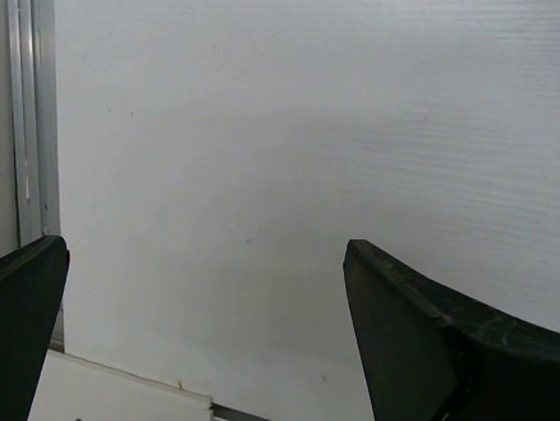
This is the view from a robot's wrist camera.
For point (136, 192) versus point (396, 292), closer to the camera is point (396, 292).
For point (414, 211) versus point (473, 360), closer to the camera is point (473, 360).
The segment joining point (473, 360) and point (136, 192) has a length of 30.0 centimetres.
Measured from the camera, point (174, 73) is 31.4 centimetres away.
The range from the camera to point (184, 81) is 31.4 centimetres.
